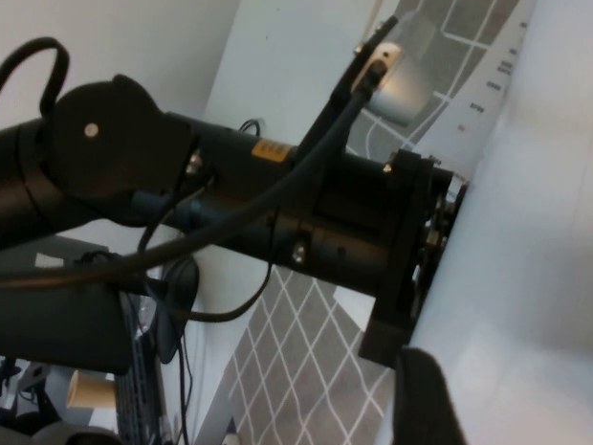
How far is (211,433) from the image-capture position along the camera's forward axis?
69.7 cm

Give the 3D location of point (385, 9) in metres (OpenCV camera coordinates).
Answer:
(0.082, -0.195, 0.539)

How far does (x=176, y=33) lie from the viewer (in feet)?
3.658

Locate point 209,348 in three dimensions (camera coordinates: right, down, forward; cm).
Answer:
(-11.3, 16.6, 75.7)

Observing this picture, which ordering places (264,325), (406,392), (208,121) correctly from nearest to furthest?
(406,392) → (264,325) → (208,121)

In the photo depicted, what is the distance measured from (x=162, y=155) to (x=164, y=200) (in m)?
0.020

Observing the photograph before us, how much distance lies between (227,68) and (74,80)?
28.6cm

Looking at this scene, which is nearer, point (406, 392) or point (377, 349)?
point (406, 392)

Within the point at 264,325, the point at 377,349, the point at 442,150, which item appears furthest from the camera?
the point at 264,325

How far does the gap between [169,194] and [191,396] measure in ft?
1.902

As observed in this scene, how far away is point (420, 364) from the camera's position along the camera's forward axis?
0.350 ft

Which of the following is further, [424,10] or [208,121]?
[208,121]

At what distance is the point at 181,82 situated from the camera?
1174mm

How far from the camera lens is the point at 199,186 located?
10.01 inches

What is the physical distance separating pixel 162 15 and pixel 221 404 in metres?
0.740

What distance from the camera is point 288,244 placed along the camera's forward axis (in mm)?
248

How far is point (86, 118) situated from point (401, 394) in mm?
218

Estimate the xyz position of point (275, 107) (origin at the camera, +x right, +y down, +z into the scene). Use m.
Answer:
(-0.027, -0.152, 0.771)

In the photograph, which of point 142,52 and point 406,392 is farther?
point 142,52

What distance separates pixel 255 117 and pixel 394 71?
0.636 meters

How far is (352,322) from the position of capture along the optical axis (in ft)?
1.481

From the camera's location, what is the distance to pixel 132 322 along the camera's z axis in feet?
3.338

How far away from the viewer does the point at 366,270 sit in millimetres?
240
